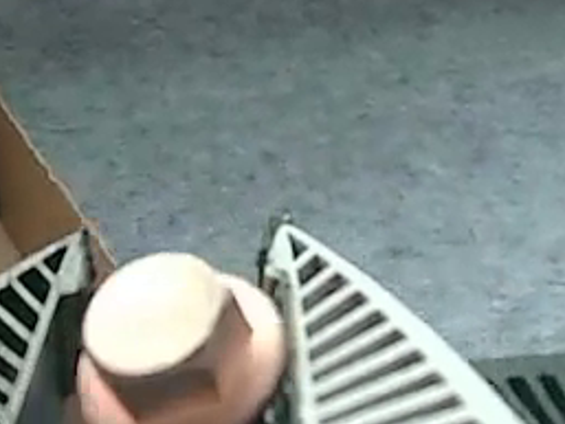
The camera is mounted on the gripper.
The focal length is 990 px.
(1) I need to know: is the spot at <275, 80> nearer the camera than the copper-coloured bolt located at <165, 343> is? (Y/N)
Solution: N
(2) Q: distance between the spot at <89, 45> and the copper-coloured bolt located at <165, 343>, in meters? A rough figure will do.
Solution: I get 0.37 m.
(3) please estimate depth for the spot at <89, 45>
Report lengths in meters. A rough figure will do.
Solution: I'd say 0.46 m.
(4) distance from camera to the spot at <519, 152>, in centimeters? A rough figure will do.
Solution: Depth: 45 cm.
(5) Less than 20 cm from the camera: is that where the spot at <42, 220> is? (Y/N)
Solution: N
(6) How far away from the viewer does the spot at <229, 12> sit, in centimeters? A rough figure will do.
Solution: About 50 cm.
